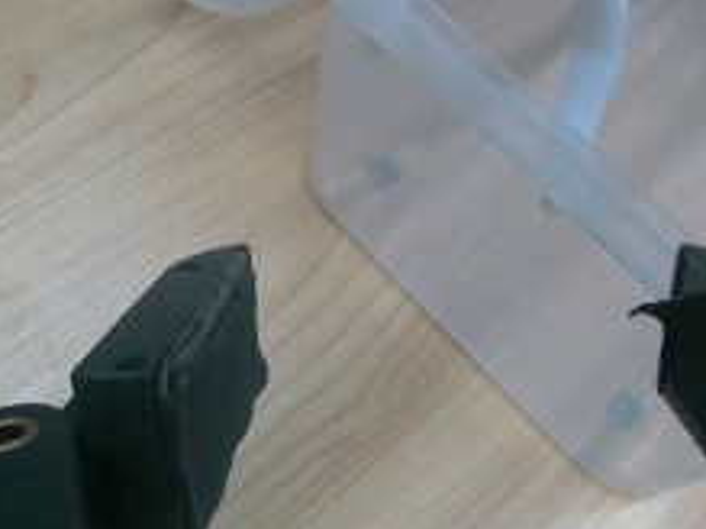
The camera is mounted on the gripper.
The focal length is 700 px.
> how about pixel column 588, row 527, is it farther than 9.3 centimetres from the camera
Reply YES or NO.
YES
> quick q: pixel column 230, row 211 farther from cam than pixel column 378, row 495? Reply YES or NO.
YES
> Work out how far pixel column 559, row 395 is from the camera's viewpoint. [cm] A rough figure will do. Spell it out.
Twenty-one centimetres
> the camera and pixel column 565, row 188 more than 20 centimetres apart? Reply YES or NO.
NO
> In terms of depth, which comes first from the camera: pixel column 562, row 317 or pixel column 236, row 101?
Pixel column 562, row 317
> How far does pixel column 236, row 101 sit from pixel column 230, row 211, in cm? A rough figure will do. Spell it out.
Five centimetres
